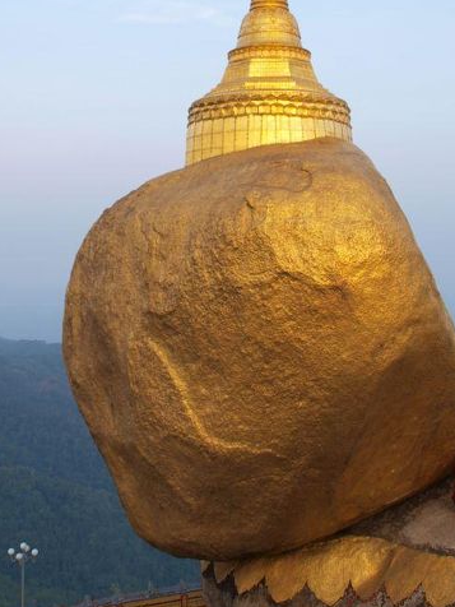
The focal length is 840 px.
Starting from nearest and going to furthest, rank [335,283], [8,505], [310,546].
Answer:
[335,283], [310,546], [8,505]

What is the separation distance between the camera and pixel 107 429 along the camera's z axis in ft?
25.0

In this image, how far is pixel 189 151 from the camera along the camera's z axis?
51.4ft

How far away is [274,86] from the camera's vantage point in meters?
15.1

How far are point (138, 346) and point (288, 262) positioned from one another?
1.47 meters

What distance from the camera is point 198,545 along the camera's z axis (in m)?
7.50

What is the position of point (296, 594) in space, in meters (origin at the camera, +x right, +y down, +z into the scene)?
(0.58, 2.46, 7.47)

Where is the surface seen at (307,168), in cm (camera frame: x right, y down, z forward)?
(65, -109, 672)

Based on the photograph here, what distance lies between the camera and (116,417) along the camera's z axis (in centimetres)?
746

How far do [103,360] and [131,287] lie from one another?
84 cm

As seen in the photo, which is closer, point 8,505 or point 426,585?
point 426,585

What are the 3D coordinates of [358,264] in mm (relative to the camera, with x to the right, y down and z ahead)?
(989, -299, 6367)

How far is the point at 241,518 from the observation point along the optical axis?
722cm

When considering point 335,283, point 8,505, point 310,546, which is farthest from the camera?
point 8,505

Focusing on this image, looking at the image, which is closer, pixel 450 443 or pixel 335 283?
pixel 335 283

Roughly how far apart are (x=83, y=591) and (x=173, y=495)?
5634cm

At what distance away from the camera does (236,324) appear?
651 cm

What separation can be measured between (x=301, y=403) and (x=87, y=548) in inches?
2468

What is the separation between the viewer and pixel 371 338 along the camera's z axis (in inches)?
257

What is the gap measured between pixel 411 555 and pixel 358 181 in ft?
9.87

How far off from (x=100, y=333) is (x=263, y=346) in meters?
1.65

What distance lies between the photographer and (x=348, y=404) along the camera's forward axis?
264 inches

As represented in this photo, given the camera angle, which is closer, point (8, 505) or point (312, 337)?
point (312, 337)
